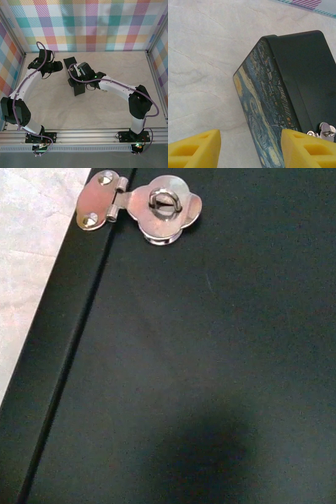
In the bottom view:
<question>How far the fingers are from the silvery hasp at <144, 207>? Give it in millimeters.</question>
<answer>69</answer>
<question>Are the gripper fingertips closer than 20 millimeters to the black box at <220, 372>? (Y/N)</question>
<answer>N</answer>
